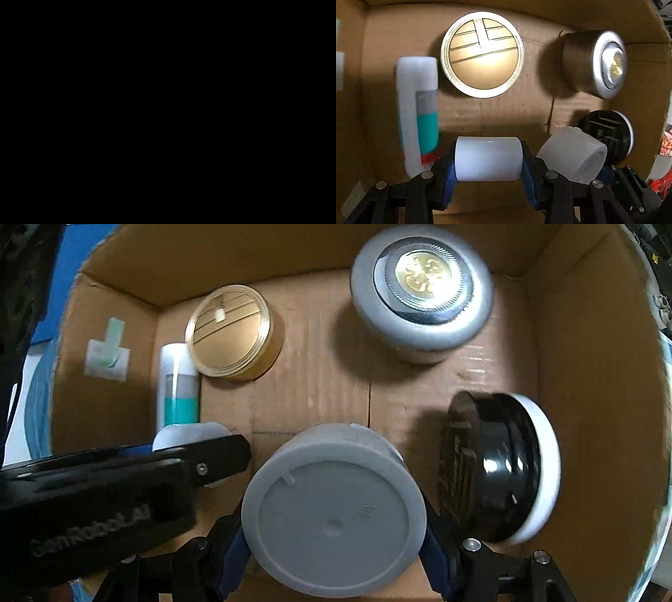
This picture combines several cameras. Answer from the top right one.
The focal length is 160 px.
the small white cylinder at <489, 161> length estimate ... 4.3 centimetres.
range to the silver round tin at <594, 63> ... 10.5 centimetres.
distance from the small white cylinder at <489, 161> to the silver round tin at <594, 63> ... 10.9 centimetres.
